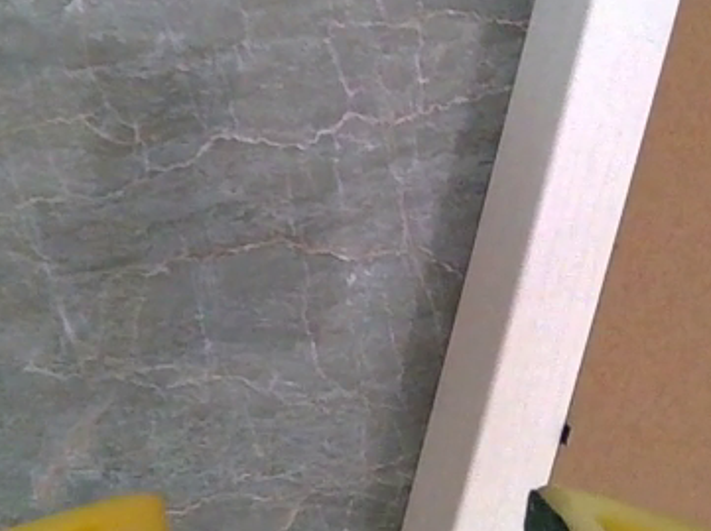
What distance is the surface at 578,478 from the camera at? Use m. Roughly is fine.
0.17 m or so.
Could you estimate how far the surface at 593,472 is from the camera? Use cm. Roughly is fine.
Maybe 17 cm.
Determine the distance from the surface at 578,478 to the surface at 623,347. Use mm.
They're about 30 mm apart.
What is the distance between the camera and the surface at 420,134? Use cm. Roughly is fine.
Looks like 17 cm.
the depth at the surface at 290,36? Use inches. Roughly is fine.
Around 6 in.
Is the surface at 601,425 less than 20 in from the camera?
yes
